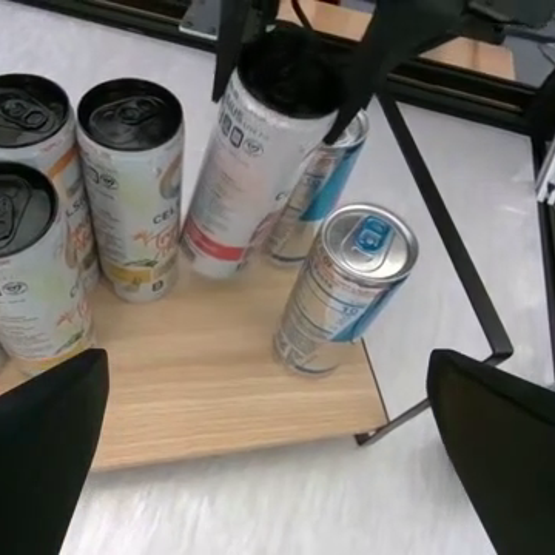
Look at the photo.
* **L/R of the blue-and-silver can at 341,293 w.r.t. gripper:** right
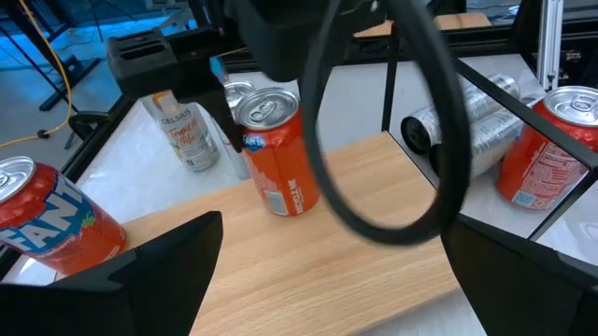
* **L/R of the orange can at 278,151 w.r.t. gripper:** left
